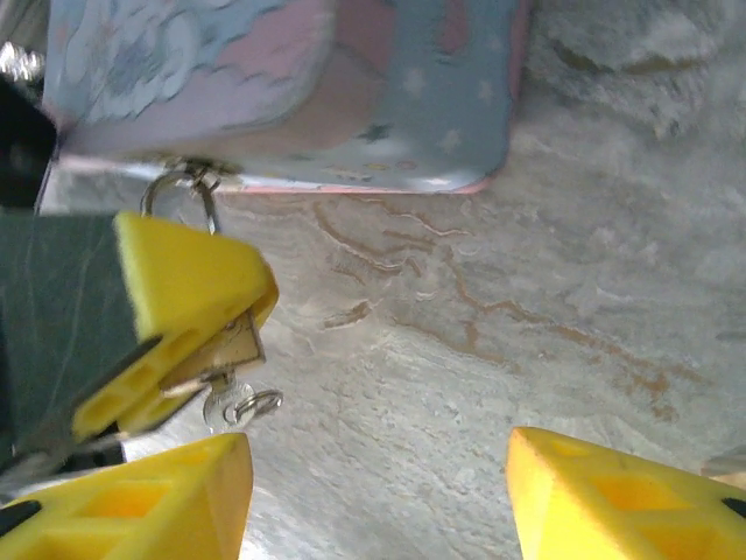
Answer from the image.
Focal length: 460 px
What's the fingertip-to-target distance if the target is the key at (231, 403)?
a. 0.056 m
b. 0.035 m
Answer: a
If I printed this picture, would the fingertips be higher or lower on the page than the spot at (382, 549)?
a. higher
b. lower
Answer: a
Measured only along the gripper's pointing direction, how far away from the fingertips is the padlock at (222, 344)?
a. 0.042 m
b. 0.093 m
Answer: a
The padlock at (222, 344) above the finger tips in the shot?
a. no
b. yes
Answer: b
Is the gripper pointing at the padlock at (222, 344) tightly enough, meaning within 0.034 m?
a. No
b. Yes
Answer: a
